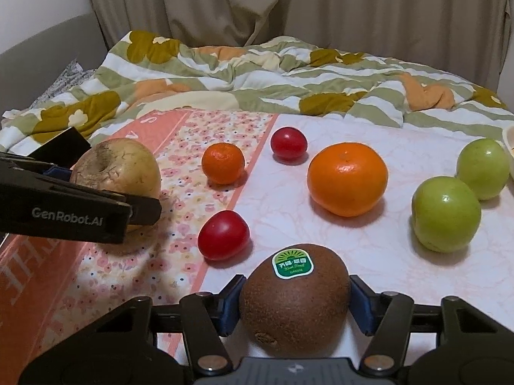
If objects were handed over in order from the top of the image to the bottom, which of the small mandarin at (x=223, y=163) or the brown kiwi would be handed over first?
the small mandarin

If you ran a tape measure from the lens to each object, which of the small mandarin at (x=223, y=163) or the brown kiwi would give the larger reading?
the small mandarin

